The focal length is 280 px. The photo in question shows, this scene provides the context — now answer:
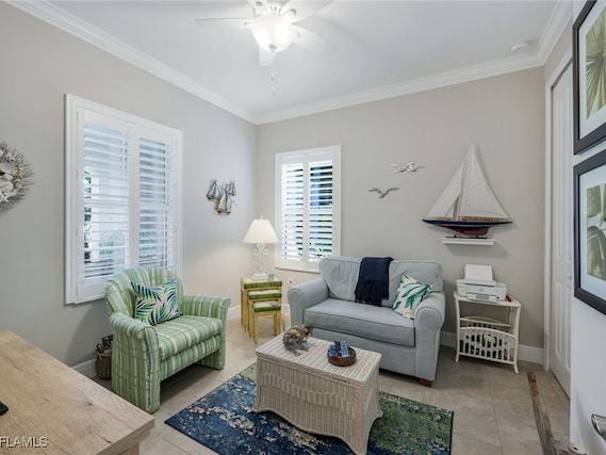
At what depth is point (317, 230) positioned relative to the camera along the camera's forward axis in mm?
3830

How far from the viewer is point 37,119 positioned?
2229 millimetres

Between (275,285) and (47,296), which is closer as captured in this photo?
(47,296)

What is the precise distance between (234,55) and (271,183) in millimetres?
1790

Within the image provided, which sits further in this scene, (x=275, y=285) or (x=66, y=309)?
(x=275, y=285)

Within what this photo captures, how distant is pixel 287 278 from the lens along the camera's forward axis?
13.5ft

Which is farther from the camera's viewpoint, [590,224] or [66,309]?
[66,309]

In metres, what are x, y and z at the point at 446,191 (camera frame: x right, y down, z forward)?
(1.53, -0.38, 2.94)

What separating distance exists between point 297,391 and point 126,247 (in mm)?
2079

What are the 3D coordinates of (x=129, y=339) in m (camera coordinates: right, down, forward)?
(-1.21, 0.79, 2.05)

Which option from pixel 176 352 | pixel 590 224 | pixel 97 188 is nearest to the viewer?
pixel 590 224

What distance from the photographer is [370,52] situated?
2.67 metres

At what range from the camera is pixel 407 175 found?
3.24 metres

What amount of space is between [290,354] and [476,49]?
3093mm

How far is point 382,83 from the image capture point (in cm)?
323

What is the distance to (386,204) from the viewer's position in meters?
3.37

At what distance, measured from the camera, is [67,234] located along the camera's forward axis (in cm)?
236

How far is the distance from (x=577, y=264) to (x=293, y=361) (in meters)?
1.51

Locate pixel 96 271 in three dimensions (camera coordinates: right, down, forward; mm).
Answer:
(-1785, 380, 2543)

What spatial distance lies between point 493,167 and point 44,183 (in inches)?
156

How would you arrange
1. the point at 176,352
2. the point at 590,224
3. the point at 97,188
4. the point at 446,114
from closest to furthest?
the point at 590,224
the point at 176,352
the point at 97,188
the point at 446,114

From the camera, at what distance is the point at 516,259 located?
2.71 meters

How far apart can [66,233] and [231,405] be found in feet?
6.14
